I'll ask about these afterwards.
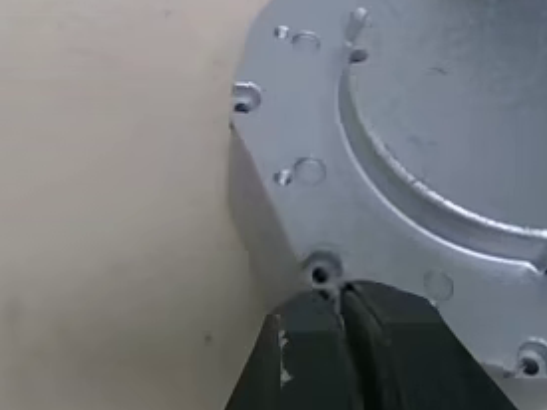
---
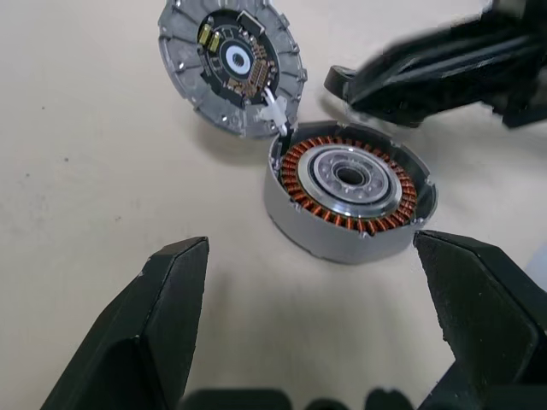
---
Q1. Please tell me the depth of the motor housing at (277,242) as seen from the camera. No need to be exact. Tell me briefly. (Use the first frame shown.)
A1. It's about 13 centimetres away.

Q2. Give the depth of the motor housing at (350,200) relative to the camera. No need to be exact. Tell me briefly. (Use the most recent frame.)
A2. Roughly 16 centimetres.

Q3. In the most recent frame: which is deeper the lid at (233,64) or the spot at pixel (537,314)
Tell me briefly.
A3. the lid at (233,64)

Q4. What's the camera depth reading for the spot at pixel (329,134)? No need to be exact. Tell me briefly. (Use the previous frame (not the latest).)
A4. That's 13 centimetres.

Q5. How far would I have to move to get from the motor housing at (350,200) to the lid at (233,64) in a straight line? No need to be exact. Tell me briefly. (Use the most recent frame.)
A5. Estimated: 9 centimetres.

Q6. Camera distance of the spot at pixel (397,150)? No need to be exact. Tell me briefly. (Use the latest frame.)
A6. Its depth is about 19 centimetres.

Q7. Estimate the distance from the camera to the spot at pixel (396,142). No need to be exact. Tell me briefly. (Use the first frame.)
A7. Around 12 centimetres.

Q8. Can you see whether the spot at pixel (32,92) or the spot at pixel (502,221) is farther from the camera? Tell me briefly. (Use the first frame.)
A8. The spot at pixel (32,92) is more distant.

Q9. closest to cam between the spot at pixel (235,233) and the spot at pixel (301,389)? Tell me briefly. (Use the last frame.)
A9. The spot at pixel (301,389) is nearer.

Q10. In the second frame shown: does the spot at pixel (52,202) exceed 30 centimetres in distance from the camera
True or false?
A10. false

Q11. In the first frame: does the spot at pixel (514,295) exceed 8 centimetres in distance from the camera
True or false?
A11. true

